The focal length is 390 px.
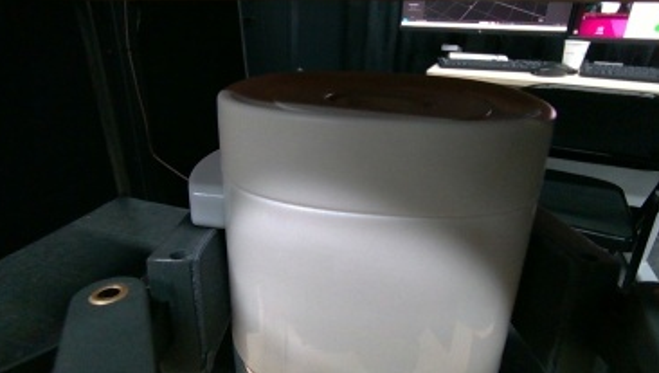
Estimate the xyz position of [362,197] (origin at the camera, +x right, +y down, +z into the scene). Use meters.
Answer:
(0.005, 0.002, 0.059)

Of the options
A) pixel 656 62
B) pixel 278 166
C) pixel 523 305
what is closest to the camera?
pixel 278 166

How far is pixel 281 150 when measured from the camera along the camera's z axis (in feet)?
0.20

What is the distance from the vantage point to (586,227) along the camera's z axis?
3.643 feet

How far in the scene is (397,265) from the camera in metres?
0.06

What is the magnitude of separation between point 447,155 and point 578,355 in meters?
0.05

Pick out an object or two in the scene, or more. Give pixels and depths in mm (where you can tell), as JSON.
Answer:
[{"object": "lid", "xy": [384, 161], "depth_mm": 57}, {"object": "black chair", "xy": [613, 177]}]

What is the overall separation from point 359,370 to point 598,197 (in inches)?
58.82

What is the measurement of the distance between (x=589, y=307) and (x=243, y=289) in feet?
0.21

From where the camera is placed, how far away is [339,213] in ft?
0.20

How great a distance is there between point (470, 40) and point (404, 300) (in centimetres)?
196.8

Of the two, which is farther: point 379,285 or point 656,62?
point 656,62

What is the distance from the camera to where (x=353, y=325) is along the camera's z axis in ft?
0.22

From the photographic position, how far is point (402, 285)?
0.209ft

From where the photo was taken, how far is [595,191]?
1312mm

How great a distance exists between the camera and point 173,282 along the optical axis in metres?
0.07

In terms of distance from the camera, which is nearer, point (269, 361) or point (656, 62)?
point (269, 361)

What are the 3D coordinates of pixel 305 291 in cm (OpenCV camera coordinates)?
(-0.4, 1.8, 6.7)
